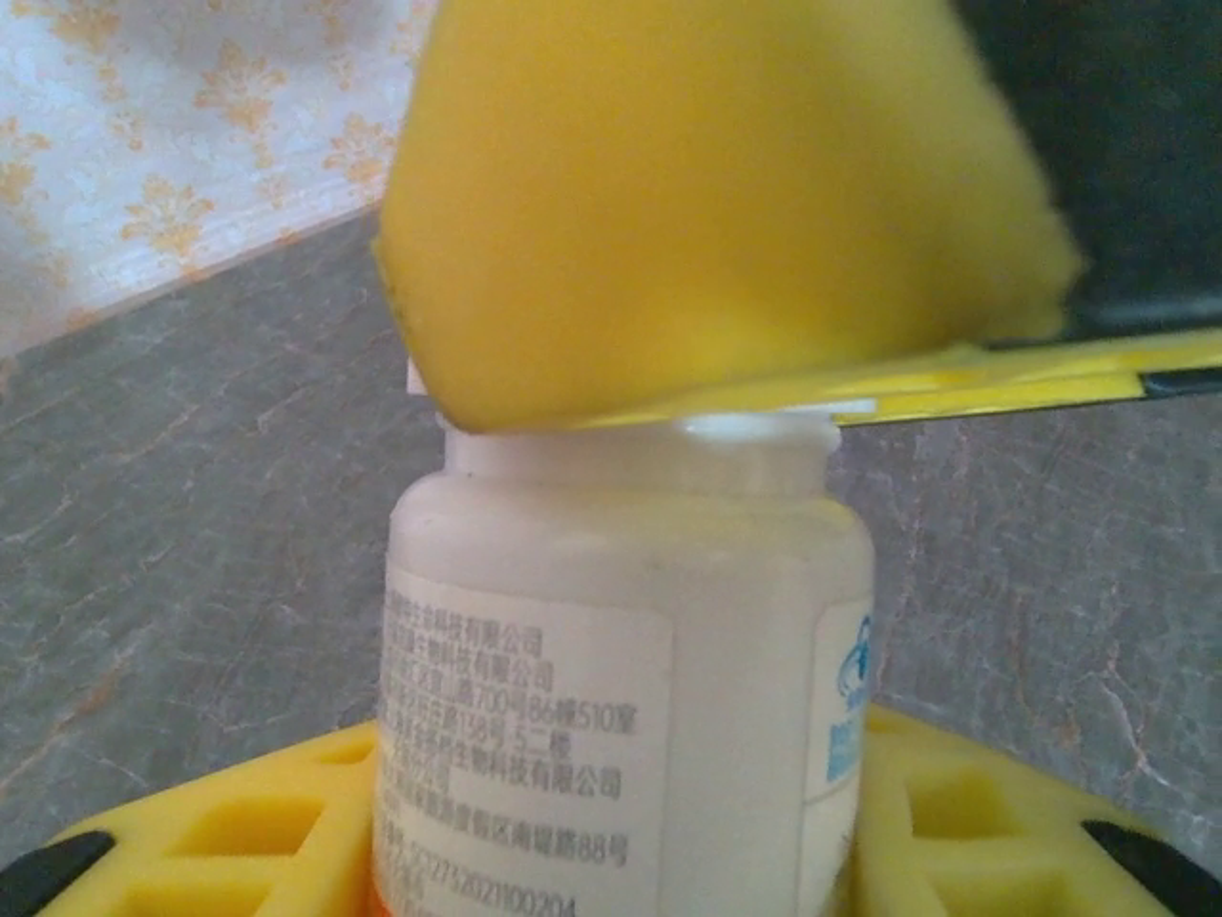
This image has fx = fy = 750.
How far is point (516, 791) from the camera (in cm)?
5.5
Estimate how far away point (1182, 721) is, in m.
0.295
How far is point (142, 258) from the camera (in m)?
0.478
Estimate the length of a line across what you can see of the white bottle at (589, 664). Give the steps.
Actual size ≈ 4.1 cm
Endpoints: (382, 664), (865, 664)
Size in pixels = 865 − 382 = 483 px
